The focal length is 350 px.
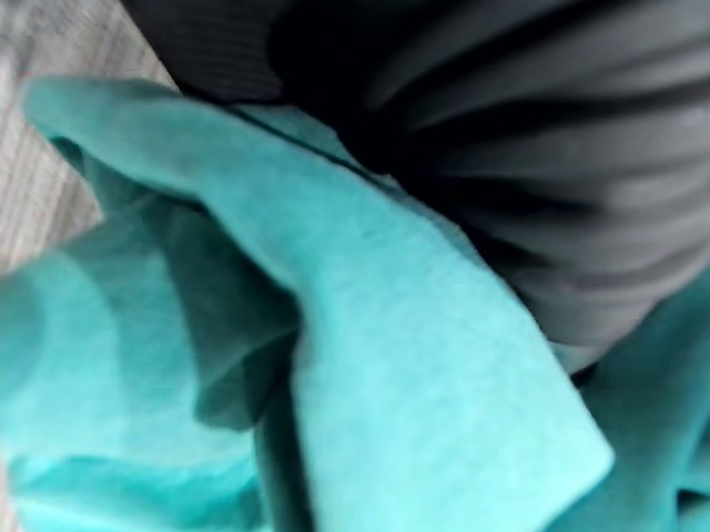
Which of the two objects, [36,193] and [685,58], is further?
[36,193]

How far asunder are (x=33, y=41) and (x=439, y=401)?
17.85 inches

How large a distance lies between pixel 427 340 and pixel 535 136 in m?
0.033

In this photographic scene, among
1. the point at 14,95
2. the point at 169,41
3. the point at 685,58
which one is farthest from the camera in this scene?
the point at 14,95

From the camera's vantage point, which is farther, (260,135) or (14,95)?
(14,95)

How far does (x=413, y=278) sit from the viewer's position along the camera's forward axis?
2.19 inches

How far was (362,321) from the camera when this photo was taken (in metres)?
0.053

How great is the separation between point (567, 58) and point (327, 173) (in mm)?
36

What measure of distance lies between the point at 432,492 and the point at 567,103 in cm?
6.8

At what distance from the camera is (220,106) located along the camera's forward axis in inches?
2.57

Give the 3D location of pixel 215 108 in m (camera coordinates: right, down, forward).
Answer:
(-0.027, -0.033, 0.064)

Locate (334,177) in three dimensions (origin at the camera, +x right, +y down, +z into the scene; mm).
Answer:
(-5, -18, 58)

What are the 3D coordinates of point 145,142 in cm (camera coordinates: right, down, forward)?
(-3.9, -2.6, 6.2)

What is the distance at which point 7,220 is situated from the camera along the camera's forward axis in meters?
0.327

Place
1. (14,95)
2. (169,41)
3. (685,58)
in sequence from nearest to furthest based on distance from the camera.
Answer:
1. (685,58)
2. (169,41)
3. (14,95)

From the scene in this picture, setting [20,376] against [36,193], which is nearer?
[20,376]

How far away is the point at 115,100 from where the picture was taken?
65 millimetres

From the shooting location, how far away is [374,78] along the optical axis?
55 millimetres

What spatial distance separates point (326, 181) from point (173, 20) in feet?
0.121

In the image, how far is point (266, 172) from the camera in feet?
0.187

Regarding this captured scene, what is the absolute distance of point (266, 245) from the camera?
0.189 ft

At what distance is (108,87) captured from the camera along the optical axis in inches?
2.70
